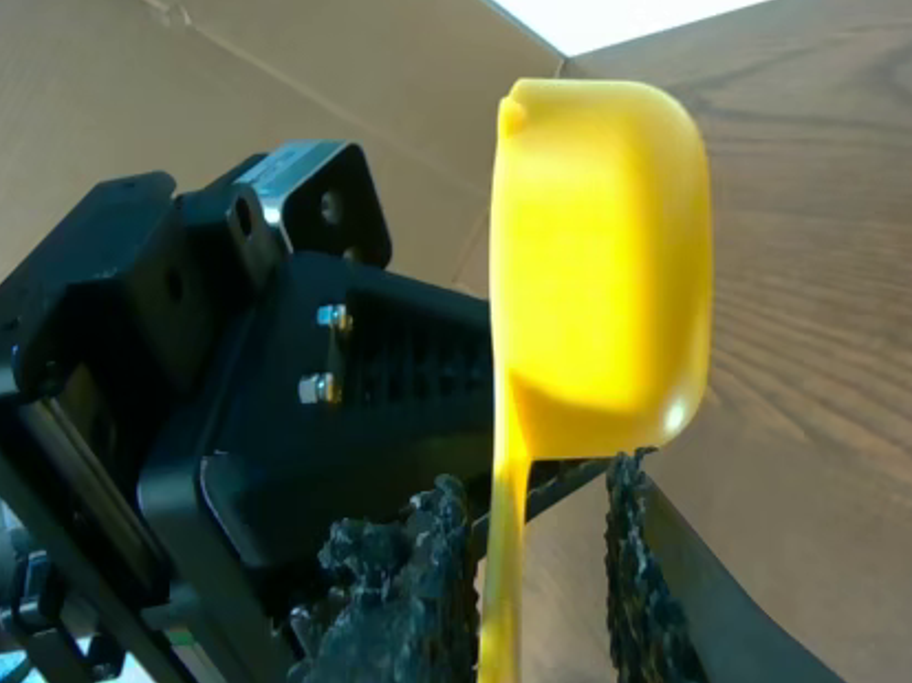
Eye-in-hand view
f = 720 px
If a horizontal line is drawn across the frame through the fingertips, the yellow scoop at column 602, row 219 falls above it.
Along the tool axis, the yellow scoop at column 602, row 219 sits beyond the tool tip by 2.3 centimeters.
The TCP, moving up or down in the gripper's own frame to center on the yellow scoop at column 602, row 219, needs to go 3.8 centimeters up.
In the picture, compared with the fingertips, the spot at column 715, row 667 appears lower.
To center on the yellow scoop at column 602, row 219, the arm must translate right.
